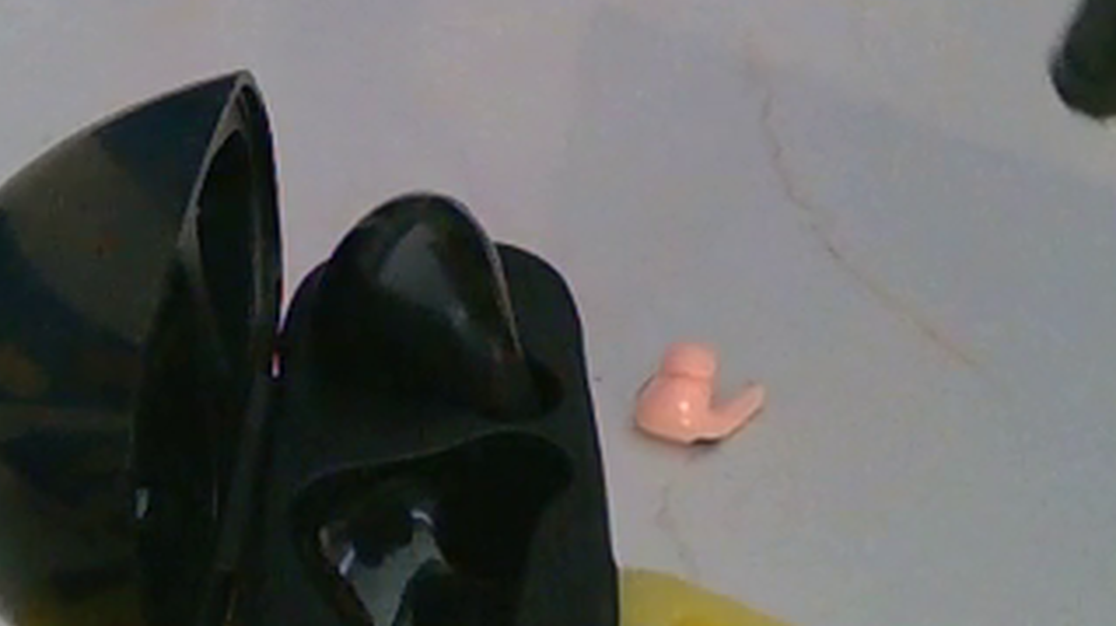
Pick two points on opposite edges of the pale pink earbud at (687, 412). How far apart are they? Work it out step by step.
Actual size ≈ 1.9 cm
Edges: (665, 441), (719, 373)
Apparent size = √((719 − 665)² + (441 − 373)²) = 87 px
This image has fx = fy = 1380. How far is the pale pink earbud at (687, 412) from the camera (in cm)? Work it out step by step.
Depth = focal length × actual size / apparent size = 1380 × 1.9 / 87 = 30.1 cm
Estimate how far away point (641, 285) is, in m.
0.348
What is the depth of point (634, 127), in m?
0.419
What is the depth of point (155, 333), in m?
0.069
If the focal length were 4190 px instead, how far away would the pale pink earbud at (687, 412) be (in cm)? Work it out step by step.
Depth = focal length × actual size / apparent size = 4190 × 1.9 / 87 = 91.5 cm
